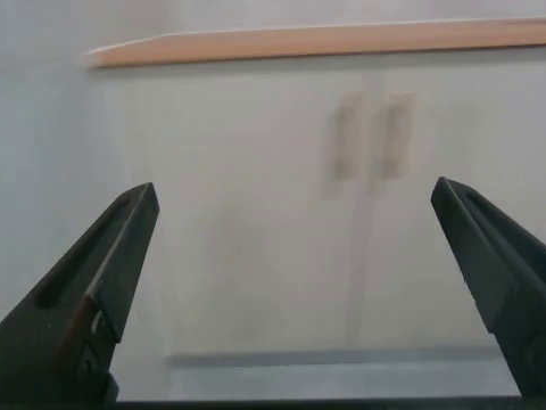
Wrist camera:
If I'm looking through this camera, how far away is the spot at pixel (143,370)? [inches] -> 27.7 in
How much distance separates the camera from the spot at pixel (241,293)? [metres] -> 0.766 m
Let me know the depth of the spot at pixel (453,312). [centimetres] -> 83.7 cm
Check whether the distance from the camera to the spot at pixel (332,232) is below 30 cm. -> nope
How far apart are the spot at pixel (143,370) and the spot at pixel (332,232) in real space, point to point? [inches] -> 17.9 in
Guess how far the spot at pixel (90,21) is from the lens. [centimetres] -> 53.8 cm
